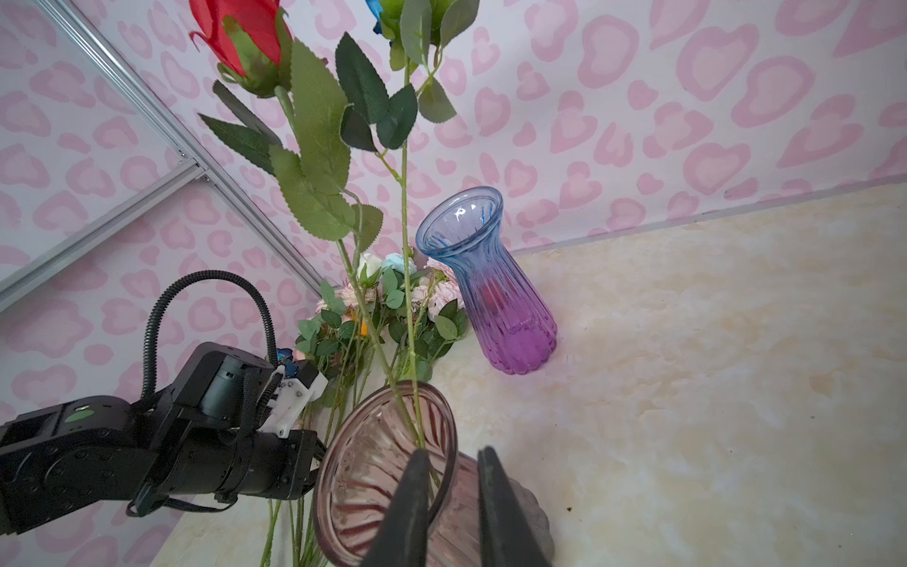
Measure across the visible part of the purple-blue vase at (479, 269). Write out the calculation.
Physical span: about 22.7 cm
Edges: (449, 198), (524, 374)
Span in pixels = sqrt((524 - 449)^2 + (374 - 198)^2) = 191 px
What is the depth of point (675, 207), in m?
0.491
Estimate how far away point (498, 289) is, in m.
0.347
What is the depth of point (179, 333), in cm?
65.4
